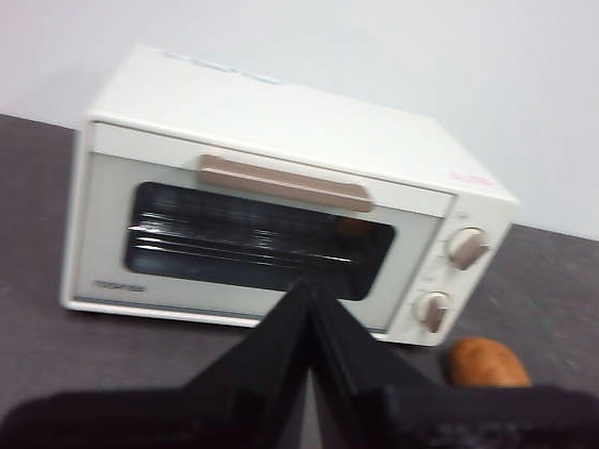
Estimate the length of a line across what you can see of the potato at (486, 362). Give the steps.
Real size ≈ 7.1 cm
Edges: (446, 362), (521, 362)
Size in the image = 521 - 446 = 75 px
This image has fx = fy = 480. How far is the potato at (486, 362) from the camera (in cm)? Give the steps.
Depth = focal length · real size / size in the image = 480 · 7.1 / 75 = 45.4 cm
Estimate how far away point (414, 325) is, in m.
0.479
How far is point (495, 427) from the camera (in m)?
0.051
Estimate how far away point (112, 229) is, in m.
0.377
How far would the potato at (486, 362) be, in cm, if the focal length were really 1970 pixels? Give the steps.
Depth = focal length · real size / size in the image = 1970 · 7.1 / 75 = 186.5 cm
